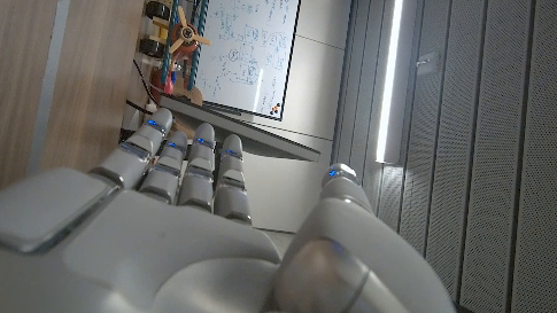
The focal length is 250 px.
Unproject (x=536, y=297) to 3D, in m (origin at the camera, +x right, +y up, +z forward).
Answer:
(1.004, -0.511, 1.171)

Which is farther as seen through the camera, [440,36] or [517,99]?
[440,36]

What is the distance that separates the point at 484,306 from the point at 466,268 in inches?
5.86

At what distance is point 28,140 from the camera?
0.583ft

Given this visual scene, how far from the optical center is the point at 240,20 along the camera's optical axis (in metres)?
2.028

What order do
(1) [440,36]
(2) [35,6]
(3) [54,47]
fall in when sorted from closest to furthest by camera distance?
(2) [35,6]
(3) [54,47]
(1) [440,36]

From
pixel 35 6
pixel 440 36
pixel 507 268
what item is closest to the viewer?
pixel 35 6

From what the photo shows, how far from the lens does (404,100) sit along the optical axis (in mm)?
1856

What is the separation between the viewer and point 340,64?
8.395 feet

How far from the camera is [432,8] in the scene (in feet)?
5.822

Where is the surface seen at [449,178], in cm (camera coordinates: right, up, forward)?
(92.0, -10.6, 153.4)

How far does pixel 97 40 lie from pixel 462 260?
171.2cm

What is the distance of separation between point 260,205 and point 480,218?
150.5 cm

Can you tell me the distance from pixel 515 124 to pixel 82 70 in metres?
1.659

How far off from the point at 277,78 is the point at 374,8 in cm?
102.3

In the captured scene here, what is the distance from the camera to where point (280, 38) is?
7.096 feet

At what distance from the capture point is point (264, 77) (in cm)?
212.4

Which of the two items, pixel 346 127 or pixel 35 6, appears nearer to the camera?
pixel 35 6

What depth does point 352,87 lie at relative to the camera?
7.908ft

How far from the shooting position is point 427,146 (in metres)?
1.674

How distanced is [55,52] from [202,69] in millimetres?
1873

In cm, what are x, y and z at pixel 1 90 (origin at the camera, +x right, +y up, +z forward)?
(-18.0, 4.0, 14.2)

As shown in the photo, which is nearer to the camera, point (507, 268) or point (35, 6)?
point (35, 6)
